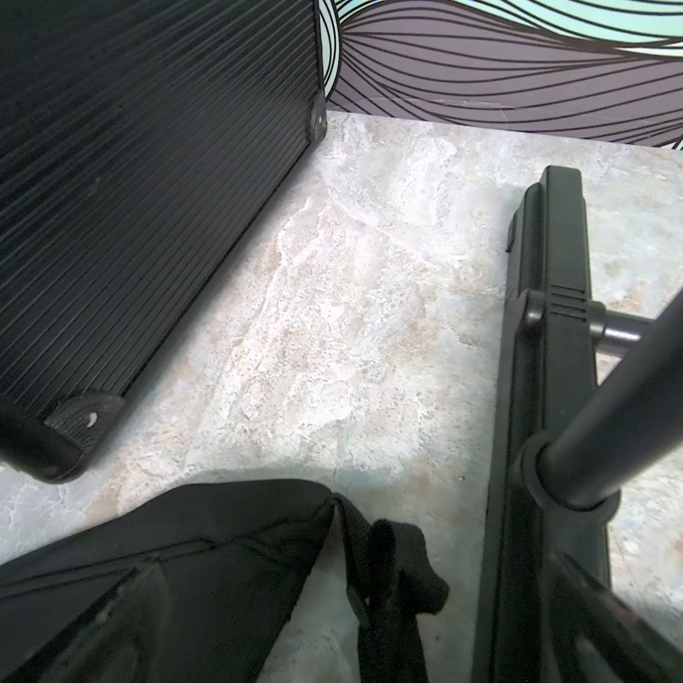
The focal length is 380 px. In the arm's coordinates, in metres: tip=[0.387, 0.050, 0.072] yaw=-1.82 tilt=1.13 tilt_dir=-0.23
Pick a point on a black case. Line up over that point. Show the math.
Black case: at (54, 150)
Spot straight below the gripper: (360, 596)
Error right in the image ≈ -0.094 m
Error up in the image ≈ 0.105 m
Image right, in the arm's axes = (cos(yaw), sin(yaw)) = (cos(-1.82), sin(-1.82)) = (-0.247, -0.969)
Image up, in the arm's axes = (-sin(yaw), cos(yaw)) = (0.969, -0.247)
Move = error right × image right + error up × image up = -0.094 × (-0.247, -0.969) + 0.105 × (0.969, -0.247) = (0.125, 0.065) m
Goal = tip + move = (0.387, 0.050) + (0.125, 0.065) = (0.512, 0.115) m
Distance to move = √(0.125² + 0.065²) = 0.141 m
Already lined up (within 0.02 m)? 0.141 ≥ 0.02, so no
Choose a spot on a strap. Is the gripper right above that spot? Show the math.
Strap: at (396, 589)
Spot straight below the gripper: (360, 596)
Error right in the image ≈ 0.012 m
Error up in the image ≈ 0.001 m
Image right, in the arm's axes = (cos(yaw), sin(yaw)) = (cos(-1.82), sin(-1.82)) = (-0.247, -0.969)
Image up, in the arm's axes = (-sin(yaw), cos(yaw)) = (0.969, -0.247)
Move = error right × image right + error up × image up = 0.012 × (-0.247, -0.969) + 0.001 × (0.969, -0.247) = (-0.002, -0.012) m
Goal = tip + move = (0.387, 0.050) + (-0.002, -0.012) = (0.385, 0.038) m
Distance to move = √((-0.002)² + (-0.012)²) = 0.012 m
Lined up (within 0.02 m)? 0.012 < 0.02, so yes
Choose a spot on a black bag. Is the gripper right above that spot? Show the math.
Black bag: at (164, 596)
Spot straight below the gripper: (360, 596)
Error right in the image ≈ -0.046 m
Error up in the image ≈ -0.006 m
Image right, in the arm's axes = (cos(yaw), sin(yaw)) = (cos(-1.82), sin(-1.82)) = (-0.247, -0.969)
Image up, in the arm's axes = (-sin(yaw), cos(yaw)) = (0.969, -0.247)
Move = error right × image right + error up × image up = -0.046 × (-0.247, -0.969) + (-0.006) × (0.969, -0.247) = (0.006, 0.046) m
Goal = tip + move = (0.387, 0.050) + (0.006, 0.046) = (0.393, 0.096) m
Distance to move = √(0.006² + 0.046²) = 0.046 m
Lined up (within 0.02 m)? 0.046 ≥ 0.02, so no
